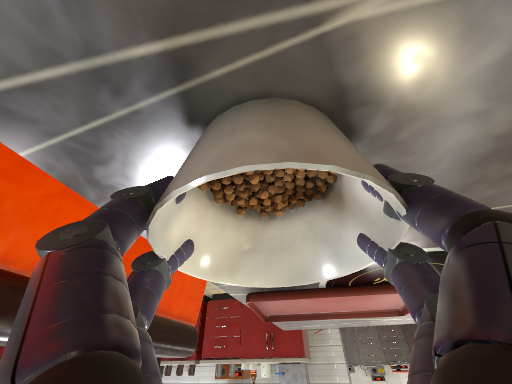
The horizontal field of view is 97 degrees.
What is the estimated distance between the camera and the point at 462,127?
0.150 meters

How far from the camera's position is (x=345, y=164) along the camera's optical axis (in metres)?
0.082

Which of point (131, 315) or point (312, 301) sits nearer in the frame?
point (131, 315)

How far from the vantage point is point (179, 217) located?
0.488 feet

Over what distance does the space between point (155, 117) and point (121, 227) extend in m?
0.078

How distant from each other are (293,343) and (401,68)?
302.2 cm

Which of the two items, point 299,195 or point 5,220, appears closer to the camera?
point 299,195

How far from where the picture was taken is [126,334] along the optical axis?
48mm

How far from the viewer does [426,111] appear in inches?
5.52

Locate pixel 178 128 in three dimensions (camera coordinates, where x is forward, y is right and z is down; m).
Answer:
(0.148, -0.051, -0.042)

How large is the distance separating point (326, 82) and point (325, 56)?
0.014 m

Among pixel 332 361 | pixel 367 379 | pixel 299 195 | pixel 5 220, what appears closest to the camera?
pixel 299 195

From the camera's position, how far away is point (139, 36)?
0.352 ft

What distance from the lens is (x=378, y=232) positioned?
139 mm

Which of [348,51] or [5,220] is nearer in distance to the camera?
[348,51]

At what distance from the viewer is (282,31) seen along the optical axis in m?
0.106

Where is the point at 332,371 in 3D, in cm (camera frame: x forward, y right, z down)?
(276.2, 93.7, 219.8)

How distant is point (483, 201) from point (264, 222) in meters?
0.212

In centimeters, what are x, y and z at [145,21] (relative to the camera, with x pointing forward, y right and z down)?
(10.3, -5.0, -7.8)

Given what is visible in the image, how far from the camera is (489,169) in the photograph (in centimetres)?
18.2

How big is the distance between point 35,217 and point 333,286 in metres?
0.627

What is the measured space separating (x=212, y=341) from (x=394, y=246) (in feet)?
10.823

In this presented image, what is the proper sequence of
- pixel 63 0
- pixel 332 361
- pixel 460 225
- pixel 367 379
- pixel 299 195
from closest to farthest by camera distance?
pixel 460 225 → pixel 63 0 → pixel 299 195 → pixel 332 361 → pixel 367 379
